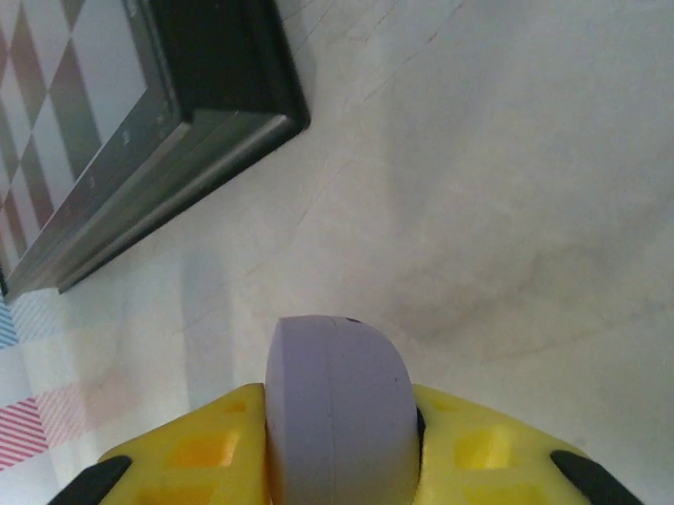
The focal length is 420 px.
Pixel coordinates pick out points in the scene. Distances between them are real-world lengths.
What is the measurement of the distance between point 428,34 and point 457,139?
26 mm

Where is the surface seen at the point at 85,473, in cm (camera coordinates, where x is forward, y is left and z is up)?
(5.8, 3.5, -3.1)

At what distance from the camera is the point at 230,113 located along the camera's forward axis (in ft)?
0.372

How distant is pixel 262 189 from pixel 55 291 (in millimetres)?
350

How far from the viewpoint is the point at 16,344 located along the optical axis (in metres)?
0.658

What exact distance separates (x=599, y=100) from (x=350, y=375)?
6.9 centimetres

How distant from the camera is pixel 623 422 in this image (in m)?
0.084

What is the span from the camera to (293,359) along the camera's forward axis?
0.068 meters

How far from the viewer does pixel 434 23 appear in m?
0.096

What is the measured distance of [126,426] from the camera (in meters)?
0.321

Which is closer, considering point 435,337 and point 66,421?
point 435,337

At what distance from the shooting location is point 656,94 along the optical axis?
0.072 meters

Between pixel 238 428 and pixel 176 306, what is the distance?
6.32 inches

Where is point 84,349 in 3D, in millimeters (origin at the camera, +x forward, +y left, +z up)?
(363, 219, -85)

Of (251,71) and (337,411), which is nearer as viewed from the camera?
(337,411)

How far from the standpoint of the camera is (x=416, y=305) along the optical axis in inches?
4.49

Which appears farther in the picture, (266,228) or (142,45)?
(266,228)

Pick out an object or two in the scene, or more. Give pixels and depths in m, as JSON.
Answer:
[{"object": "lilac oval charging case", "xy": [335, 405], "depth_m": 0.064}]
